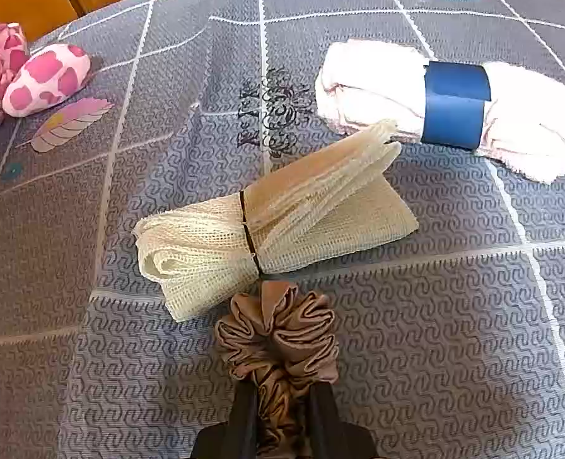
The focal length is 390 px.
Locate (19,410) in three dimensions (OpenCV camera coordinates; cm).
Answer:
(-11.9, 7.6, 13.0)

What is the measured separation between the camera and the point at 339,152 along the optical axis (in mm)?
134

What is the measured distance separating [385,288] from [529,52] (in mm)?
223

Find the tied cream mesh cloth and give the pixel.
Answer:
(270,229)

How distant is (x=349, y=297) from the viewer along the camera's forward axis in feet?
0.46

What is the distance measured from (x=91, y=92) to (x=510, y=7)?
1.141 ft

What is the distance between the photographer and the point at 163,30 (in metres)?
0.28

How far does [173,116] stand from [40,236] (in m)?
0.10

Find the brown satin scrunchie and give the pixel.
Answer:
[280, 343]

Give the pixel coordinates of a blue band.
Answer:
(453,106)

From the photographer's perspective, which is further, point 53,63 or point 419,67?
point 53,63

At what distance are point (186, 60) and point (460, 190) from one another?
0.640 feet

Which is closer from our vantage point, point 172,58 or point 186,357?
point 186,357

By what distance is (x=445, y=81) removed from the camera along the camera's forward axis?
0.494ft

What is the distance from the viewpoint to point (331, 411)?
0.313 ft

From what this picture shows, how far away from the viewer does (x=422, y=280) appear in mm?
140

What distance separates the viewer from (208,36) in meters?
0.26

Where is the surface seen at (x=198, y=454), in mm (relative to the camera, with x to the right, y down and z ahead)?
(-20, 53, 80)

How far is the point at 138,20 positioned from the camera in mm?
304

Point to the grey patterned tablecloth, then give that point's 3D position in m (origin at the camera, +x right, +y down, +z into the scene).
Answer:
(478, 343), at (0.072, 0.039, 0.124)

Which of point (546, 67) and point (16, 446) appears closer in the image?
point (16, 446)
